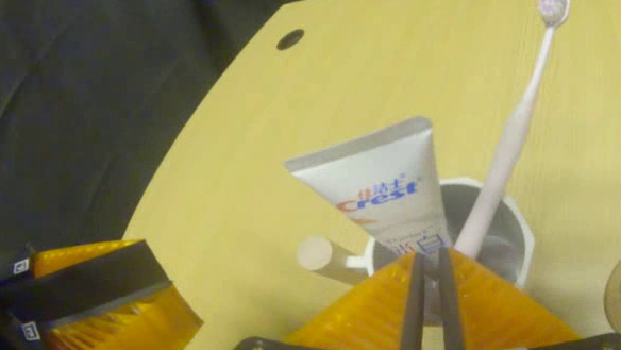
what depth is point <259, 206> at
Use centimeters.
roughly 38 centimeters
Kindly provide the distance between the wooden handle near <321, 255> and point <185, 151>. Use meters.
roughly 0.44 meters
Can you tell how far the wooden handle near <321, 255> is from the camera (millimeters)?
roughly 182 millimeters
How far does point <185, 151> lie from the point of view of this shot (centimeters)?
roughly 55 centimeters
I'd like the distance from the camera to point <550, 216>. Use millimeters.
roughly 198 millimeters
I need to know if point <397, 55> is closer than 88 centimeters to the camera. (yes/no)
yes
